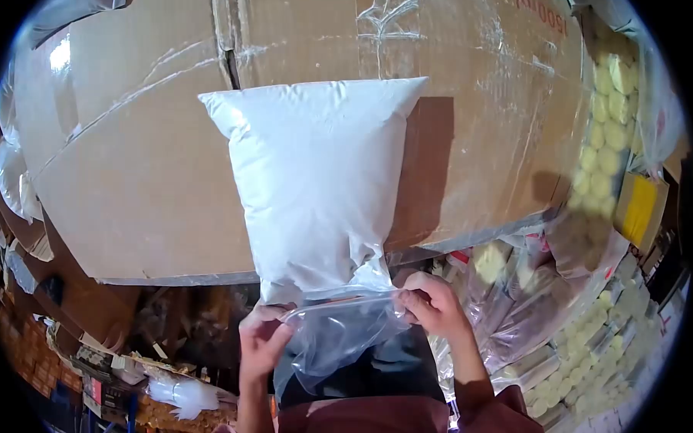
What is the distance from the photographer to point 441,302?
25.8cm

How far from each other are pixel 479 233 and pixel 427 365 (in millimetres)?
297

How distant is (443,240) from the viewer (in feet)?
1.008

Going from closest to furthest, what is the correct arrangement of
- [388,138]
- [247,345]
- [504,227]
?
[388,138]
[247,345]
[504,227]

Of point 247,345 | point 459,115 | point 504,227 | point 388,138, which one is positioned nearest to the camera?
point 388,138

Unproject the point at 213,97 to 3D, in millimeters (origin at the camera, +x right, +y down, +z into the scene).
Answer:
(-90, -82, 128)

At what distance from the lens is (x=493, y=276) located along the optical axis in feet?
2.570

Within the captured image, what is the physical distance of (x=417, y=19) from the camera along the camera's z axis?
0.141 meters

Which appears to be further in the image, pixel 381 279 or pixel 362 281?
pixel 362 281

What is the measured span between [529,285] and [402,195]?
0.650 meters

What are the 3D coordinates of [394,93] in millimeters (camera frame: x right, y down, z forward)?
(33, -81, 140)

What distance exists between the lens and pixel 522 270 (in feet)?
1.918

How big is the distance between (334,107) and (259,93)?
50 mm

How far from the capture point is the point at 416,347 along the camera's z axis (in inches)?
17.47

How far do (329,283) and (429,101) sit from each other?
220mm

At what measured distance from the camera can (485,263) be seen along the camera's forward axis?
806 mm

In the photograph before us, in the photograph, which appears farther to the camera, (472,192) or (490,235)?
(490,235)

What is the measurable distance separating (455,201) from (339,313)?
0.211m

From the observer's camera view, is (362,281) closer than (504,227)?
Yes

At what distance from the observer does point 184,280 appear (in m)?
0.283

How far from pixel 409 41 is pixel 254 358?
1.245 feet

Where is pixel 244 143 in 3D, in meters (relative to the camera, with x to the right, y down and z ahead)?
(-0.066, -0.047, 0.138)

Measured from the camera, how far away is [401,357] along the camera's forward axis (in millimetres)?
407
